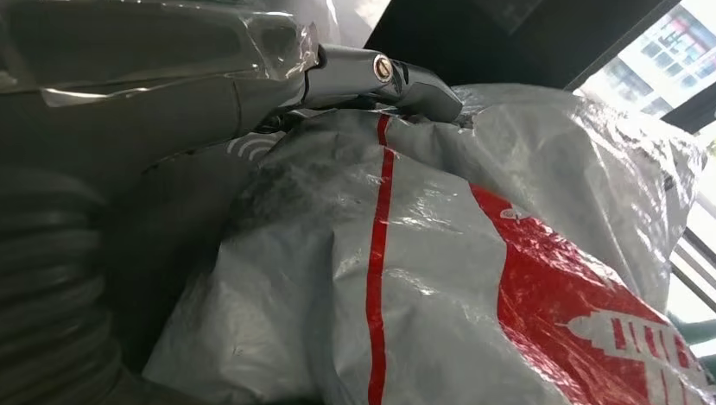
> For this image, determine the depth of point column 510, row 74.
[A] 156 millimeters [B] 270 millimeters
[B]
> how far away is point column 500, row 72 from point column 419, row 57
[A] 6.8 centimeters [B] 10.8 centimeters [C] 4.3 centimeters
[A]
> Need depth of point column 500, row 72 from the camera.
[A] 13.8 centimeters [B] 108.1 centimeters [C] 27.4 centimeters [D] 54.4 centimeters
[C]
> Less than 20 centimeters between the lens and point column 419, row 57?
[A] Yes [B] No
[B]
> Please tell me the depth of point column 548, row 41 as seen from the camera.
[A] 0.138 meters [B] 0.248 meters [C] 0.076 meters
[B]
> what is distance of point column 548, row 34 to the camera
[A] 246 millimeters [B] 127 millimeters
[A]
